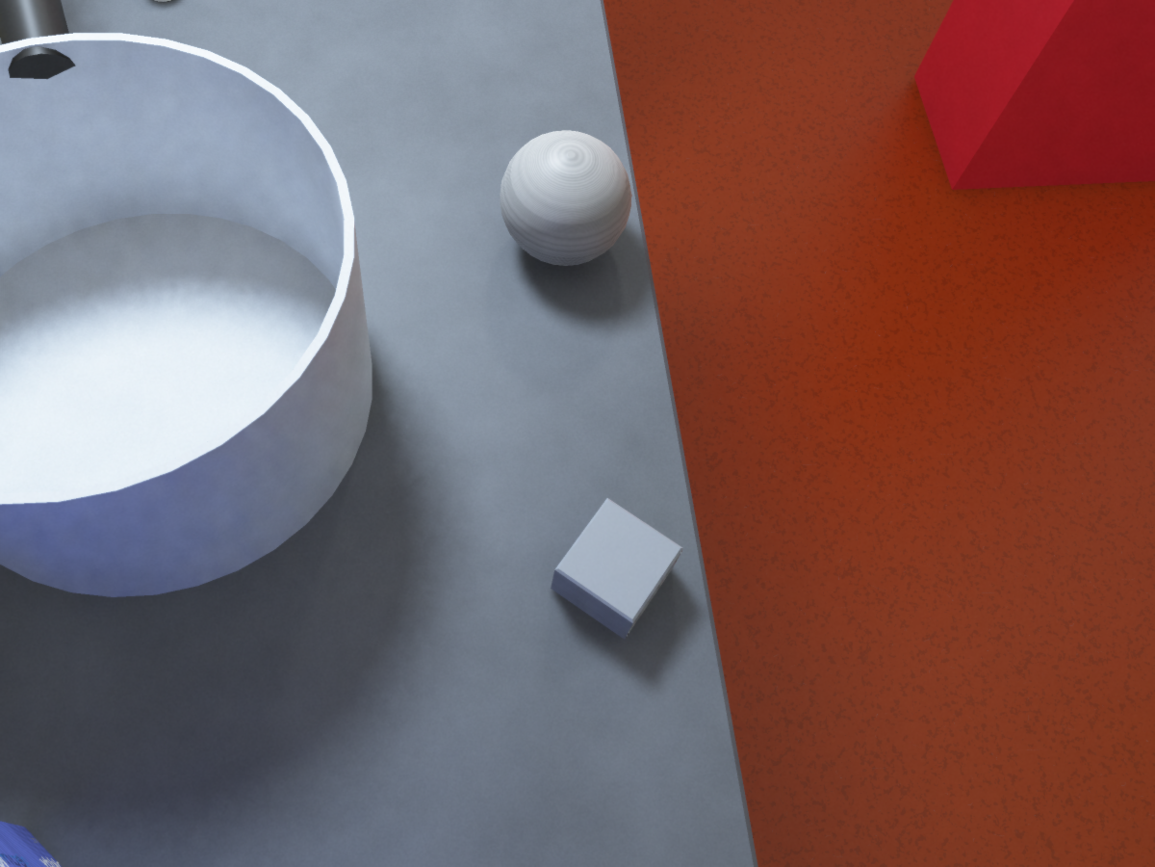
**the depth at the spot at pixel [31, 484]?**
I'd say 38 cm.

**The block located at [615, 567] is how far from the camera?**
The camera is 36 cm from the block located at [615, 567].

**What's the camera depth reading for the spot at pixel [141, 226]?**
Estimated at 43 cm.

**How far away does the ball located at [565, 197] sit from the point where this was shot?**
That's 40 cm.

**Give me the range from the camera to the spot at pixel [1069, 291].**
Roughly 150 cm from the viewpoint.

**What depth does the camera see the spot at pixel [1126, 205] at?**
I'd say 158 cm.

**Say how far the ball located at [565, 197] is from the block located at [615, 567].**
Estimated: 14 cm.

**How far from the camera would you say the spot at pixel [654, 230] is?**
148 cm from the camera.

